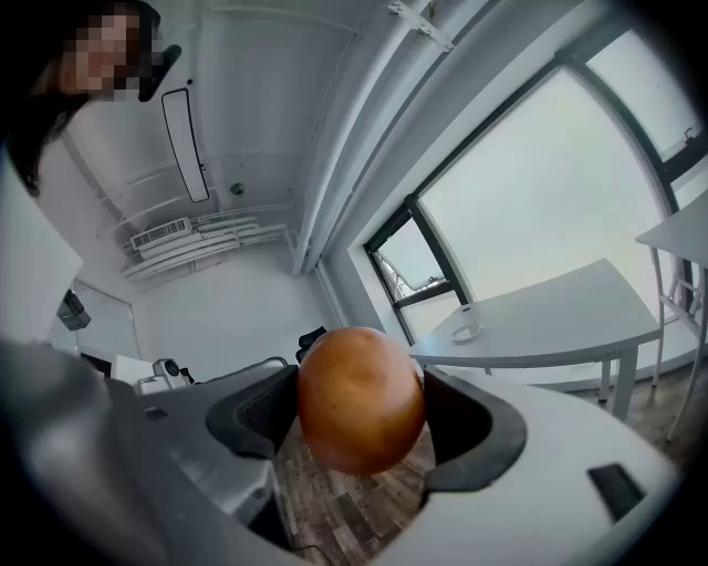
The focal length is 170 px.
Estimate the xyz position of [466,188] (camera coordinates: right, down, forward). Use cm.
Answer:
(83.6, -70.6, 103.3)

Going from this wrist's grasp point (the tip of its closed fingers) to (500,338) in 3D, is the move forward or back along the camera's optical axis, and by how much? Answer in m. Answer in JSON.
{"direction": "forward", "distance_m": 0.327}

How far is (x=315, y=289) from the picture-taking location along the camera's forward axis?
282.7 cm

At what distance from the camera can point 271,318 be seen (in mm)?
2419

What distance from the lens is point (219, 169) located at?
1.57m

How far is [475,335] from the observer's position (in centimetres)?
54.8

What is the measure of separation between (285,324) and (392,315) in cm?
162.3

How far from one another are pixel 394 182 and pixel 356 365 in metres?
1.42

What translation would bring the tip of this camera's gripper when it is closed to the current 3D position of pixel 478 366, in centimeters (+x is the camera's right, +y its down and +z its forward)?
(40.2, 21.9, 32.7)

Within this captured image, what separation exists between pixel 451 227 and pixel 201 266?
3510 mm

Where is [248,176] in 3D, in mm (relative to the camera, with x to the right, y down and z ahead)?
(-1524, -1509, 1920)

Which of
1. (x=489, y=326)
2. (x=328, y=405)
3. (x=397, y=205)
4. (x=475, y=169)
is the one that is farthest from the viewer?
(x=397, y=205)

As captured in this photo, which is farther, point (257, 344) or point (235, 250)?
point (235, 250)

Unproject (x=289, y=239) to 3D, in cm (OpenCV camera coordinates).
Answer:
(-103.0, -66.7, 247.7)

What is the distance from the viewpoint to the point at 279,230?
8.476ft

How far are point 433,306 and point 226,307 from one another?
9.465 ft

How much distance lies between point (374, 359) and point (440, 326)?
95.6 cm

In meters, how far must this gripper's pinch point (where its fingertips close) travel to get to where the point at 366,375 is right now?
0.05

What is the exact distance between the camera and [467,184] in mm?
1013

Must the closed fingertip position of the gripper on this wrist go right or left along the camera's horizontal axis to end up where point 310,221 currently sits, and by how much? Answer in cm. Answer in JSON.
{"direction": "left", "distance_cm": 42.1}

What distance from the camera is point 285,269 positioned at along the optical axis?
9.014 ft

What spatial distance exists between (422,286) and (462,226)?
0.86 meters

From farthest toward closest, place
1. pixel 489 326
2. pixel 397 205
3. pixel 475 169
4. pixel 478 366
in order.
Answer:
pixel 397 205
pixel 475 169
pixel 489 326
pixel 478 366

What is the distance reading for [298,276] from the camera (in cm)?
278.5

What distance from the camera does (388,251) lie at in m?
2.04

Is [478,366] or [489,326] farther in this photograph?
[489,326]

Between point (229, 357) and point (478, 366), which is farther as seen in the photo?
point (229, 357)
